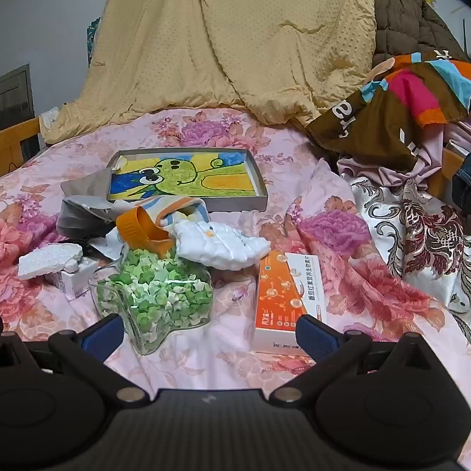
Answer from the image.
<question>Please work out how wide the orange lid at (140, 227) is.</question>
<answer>About 4.7 cm</answer>
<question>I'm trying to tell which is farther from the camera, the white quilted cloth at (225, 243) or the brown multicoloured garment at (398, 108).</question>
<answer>The brown multicoloured garment</answer>
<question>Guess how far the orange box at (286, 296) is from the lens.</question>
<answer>About 27.7 cm</answer>
